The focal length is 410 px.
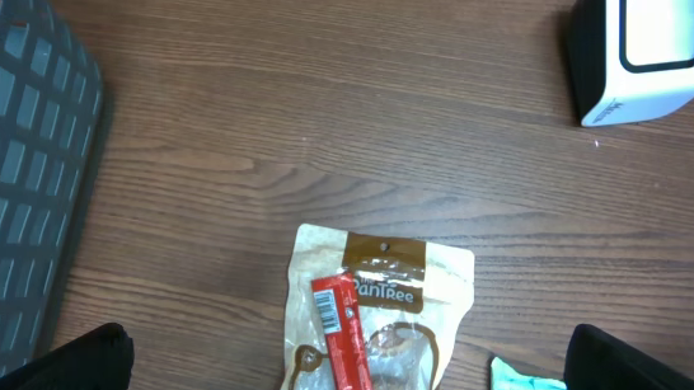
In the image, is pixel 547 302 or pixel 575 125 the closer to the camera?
pixel 547 302

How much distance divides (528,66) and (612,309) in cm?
23.5

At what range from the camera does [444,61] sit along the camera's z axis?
15.70 inches

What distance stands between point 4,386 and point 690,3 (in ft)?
1.498

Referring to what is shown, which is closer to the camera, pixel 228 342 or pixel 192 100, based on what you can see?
pixel 228 342

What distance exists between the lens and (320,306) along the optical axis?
32.1 cm

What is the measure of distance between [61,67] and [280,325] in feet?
0.831

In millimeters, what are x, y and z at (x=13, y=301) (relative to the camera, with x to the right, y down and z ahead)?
(-222, 71, 268)

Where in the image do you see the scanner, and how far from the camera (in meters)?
(645, 42), 0.329 meters

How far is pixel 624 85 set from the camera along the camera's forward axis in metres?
0.334

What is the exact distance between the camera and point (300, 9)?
407 mm

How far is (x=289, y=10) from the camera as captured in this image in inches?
15.99

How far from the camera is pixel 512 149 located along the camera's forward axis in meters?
0.383

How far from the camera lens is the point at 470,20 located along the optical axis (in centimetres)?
40.8

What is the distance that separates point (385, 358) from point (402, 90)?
239 mm

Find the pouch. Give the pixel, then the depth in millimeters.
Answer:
(425, 289), 337 millimeters

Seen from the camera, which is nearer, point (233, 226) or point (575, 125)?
point (233, 226)

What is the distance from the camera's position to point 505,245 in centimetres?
36.7

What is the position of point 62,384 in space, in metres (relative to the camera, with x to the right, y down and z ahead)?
(-0.051, 0.034, 0.072)
